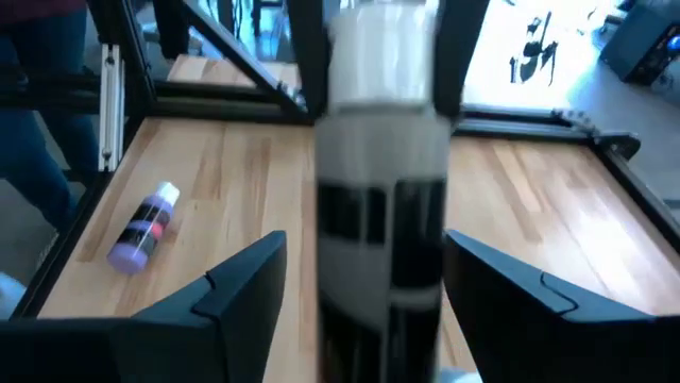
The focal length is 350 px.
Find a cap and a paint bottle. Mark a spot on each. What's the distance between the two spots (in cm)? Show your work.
Cap: at (166, 192), depth ≈ 38.0 cm
Paint bottle: at (142, 233), depth ≈ 33.8 cm
Difference in the image plane ≈ 4.0 cm
Depth difference = 38.0 − 33.8 = 4.2 cm
Straight-line distance = √(difference in the image plane² + depth difference²) = √(4.0² + 4.2²) = 5.8 cm
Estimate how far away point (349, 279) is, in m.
0.078
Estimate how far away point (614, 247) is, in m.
0.444
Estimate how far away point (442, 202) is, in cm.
8.1
